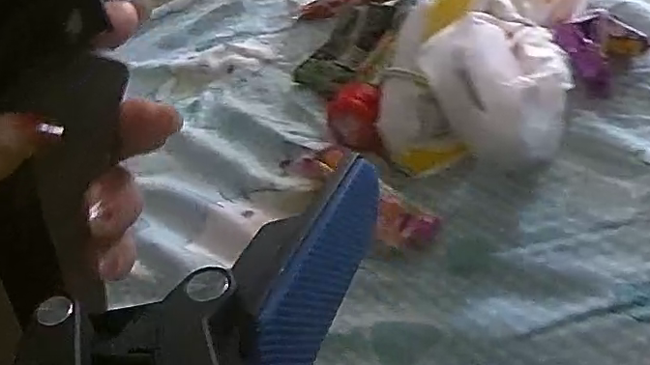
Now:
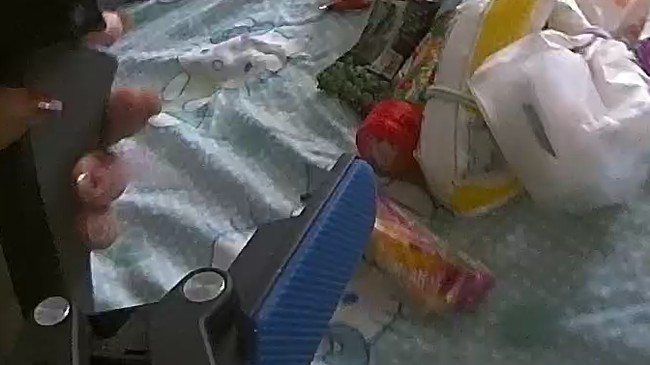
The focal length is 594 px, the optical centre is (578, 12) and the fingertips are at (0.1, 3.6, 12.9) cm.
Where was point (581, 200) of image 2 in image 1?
[512, 155]
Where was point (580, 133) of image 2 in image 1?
[502, 88]
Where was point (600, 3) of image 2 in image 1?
[529, 0]
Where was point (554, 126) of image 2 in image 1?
[482, 86]
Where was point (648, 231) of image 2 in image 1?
[569, 181]
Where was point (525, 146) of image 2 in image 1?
[462, 106]
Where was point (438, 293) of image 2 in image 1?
[395, 234]
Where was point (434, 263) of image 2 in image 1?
[392, 210]
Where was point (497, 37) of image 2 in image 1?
[439, 23]
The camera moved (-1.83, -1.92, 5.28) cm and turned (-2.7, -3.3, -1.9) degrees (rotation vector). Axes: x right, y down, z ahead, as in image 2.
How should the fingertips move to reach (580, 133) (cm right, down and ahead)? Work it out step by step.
Same point in image 1: (502, 88)
Lens distortion: small
With the camera's turn undone = (502, 88) rotated by (2.7, 3.3, 1.9) degrees = (535, 57)
Shift in y = 57 − 133 = -76 px
Pixels from centre = 57 − 12 = 45 px
Depth = (focal length × move down − pixels from centre × move ahead) / shift = (594 × (-1.92) − 45 × 5.28) / (-76) = (-1140.48 − 237.6) / (-76) = -1378.08 / (-76) = 18.1 cm
Right of the camera = (x − centre x) × depth / focal length = (580 − 578) × 18.1 / 594 = 0.1 cm
Down from the camera = (y − centre y) × depth / focal length = (133 − 12) × 18.1 / 594 = 3.7 cm
From the fingertips = (right, down, depth) − fingertips = (0.1, 3.7, 18.1) − (0.1, 3.6, 12.9) = (0.0, 0.1, 5.2) cm
Between the fingers? no
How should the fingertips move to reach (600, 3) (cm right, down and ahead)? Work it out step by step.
Same point in image 1: (529, 0)
Lens distortion: small
With the camera's turn undone = (529, 0) rotated by (2.7, 3.3, 1.9) degrees = (564, -29)
Shift in x = 564 − 600 = -36 px
Pixels from centre = 564 − 578 = -14 px
Depth = (focal length × move right − pixels from centre × move ahead) / shift = (594 × (-1.83) − (-14) × 5.28) / (-36) = (-1087.02 − (-73.92)) / (-36) = -1013.1 / (-36) = 28.1 cm
Right of the camera = (x − centre x) × depth / focal length = (600 − 578) × 28.1 / 594 = 1.0 cm
Down from the camera = (y − centre y) × depth / focal length = (3 − 12) × 28.1 / 594 = -0.4 cm
From the fingertips = (right, down, depth) − fingertips = (1.0, -0.4, 28.1) − (0.1, 3.6, 12.9) = (0.9, -4.0, 15.2) cm
Between the fingers? no
